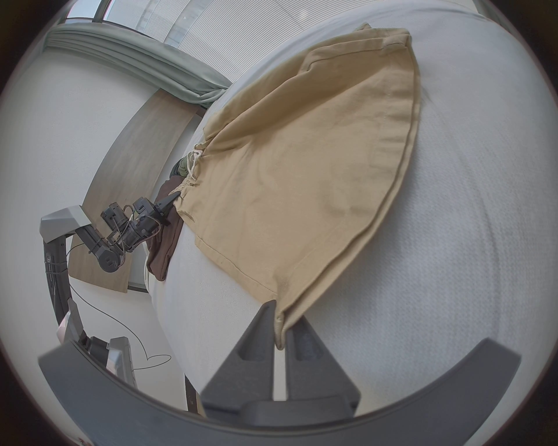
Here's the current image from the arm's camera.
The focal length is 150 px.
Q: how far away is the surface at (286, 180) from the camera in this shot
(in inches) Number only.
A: 5.0
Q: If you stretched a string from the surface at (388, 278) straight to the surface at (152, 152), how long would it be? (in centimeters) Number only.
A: 122.7
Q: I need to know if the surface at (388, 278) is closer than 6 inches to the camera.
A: Yes
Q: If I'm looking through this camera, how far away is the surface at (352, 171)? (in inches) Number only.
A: 3.5
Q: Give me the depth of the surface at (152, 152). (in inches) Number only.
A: 29.6
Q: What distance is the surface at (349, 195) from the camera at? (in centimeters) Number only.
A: 8.7
